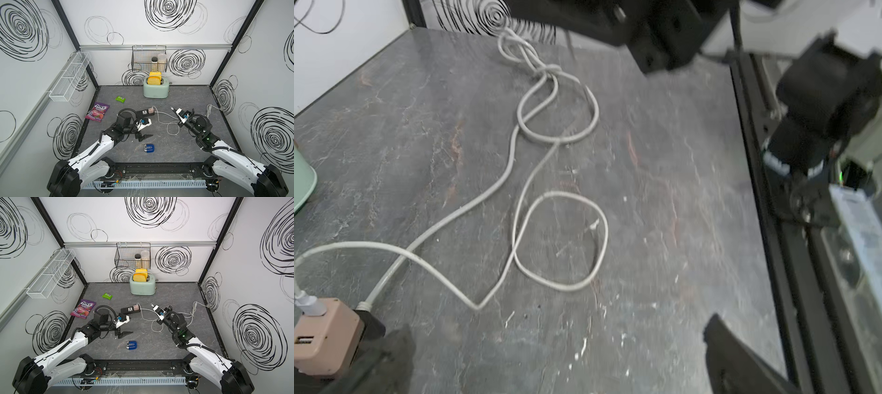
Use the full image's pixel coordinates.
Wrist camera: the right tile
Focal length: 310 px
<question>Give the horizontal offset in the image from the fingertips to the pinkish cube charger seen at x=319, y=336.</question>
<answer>left 16.8 cm</answer>
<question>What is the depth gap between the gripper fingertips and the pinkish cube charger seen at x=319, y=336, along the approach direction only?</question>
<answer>8.5 cm</answer>
